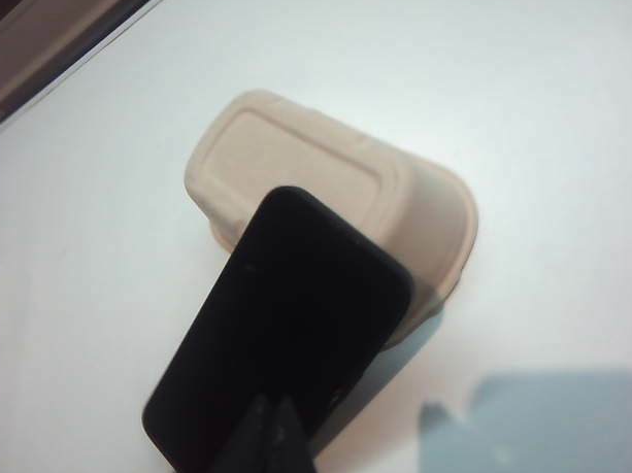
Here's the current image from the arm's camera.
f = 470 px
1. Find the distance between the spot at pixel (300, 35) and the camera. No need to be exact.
Roughly 36 centimeters from the viewpoint.
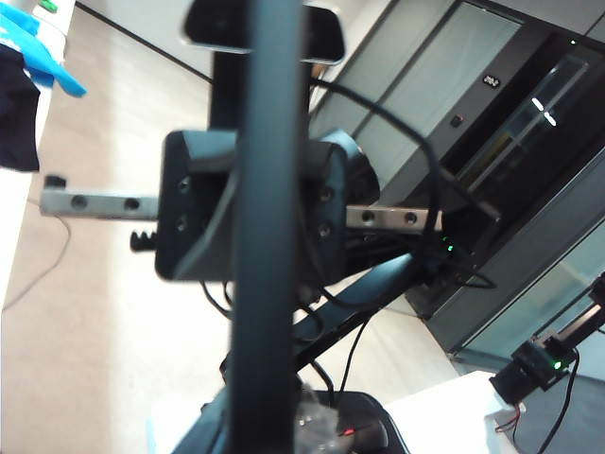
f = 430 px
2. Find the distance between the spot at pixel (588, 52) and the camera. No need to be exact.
Roughly 295 centimeters from the viewpoint.
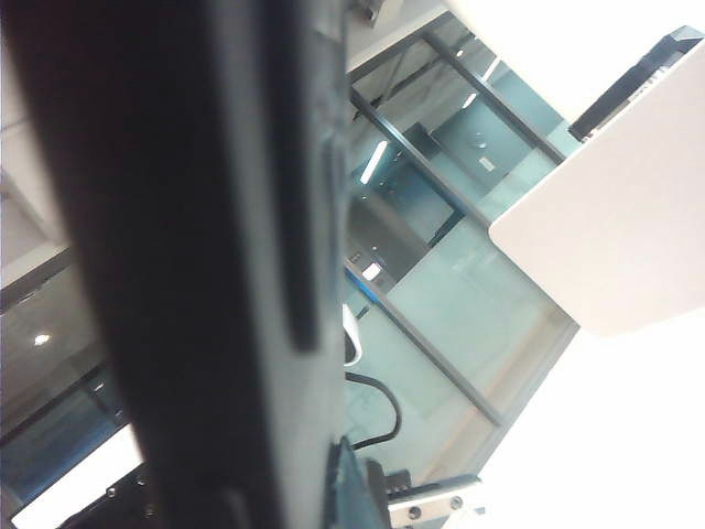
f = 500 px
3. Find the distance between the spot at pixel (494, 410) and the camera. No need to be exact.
Roughly 335 centimeters from the viewpoint.
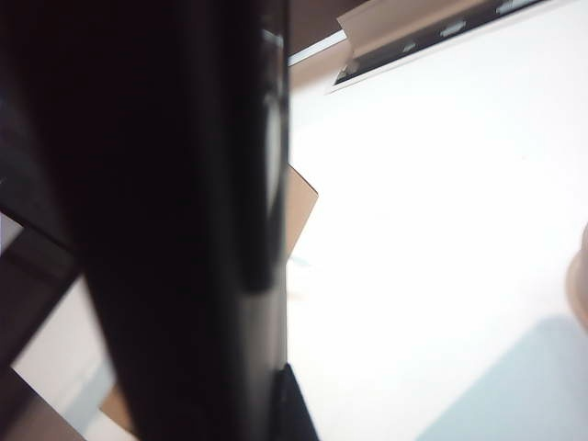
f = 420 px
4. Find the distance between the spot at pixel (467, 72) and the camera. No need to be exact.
Roughly 45 centimeters from the viewpoint.
